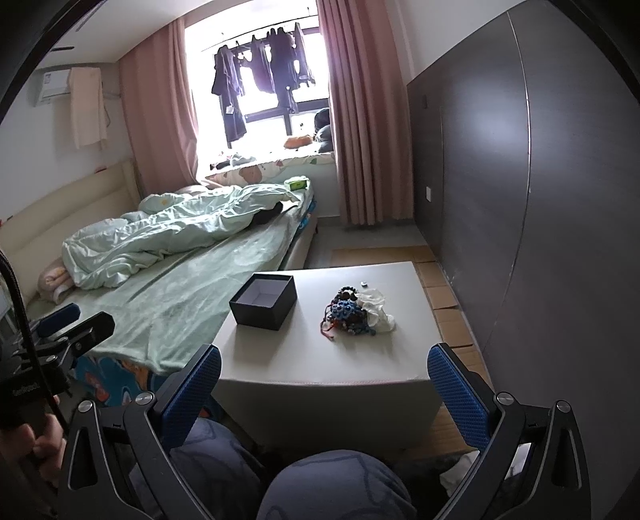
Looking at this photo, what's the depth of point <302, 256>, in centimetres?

around 134.5 cm

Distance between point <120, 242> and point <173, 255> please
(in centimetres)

around 50.5 cm

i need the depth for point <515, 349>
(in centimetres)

around 56.3 cm

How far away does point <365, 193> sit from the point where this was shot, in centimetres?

around 177.1 cm

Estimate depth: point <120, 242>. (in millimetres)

around 1023 mm

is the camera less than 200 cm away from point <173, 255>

yes

